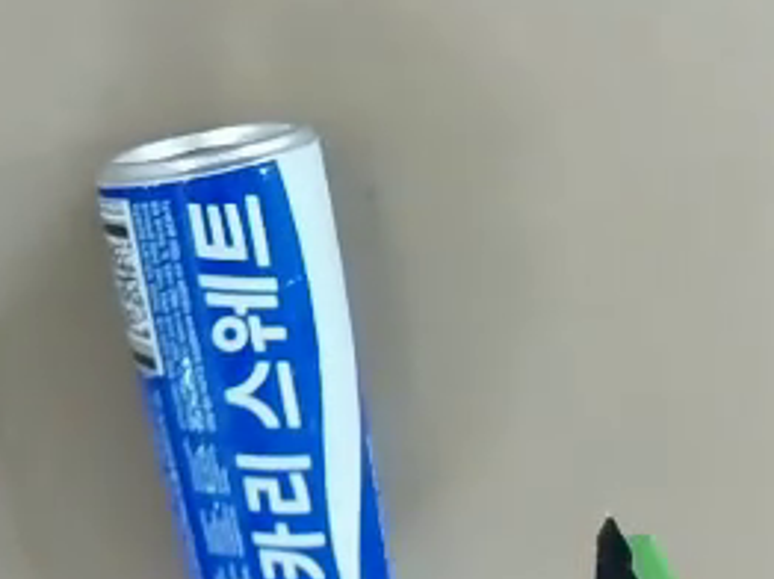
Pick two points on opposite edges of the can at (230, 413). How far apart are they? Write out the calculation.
Real size ≈ 4.7 cm
Edge pixels: (153, 428), (360, 390)
Size in pixels = √((360 − 153)² + (428 − 390)²) = 210 px
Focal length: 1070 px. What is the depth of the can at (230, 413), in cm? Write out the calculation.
Depth = focal length × real size / size in pixels = 1070 × 4.7 / 210 = 23.9 cm
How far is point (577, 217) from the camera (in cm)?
28.0
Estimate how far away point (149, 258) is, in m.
0.226
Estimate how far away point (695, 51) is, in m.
0.273
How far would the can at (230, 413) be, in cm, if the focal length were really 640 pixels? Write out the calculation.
Depth = focal length × real size / size in pixels = 640 × 4.7 / 210 = 14.3 cm
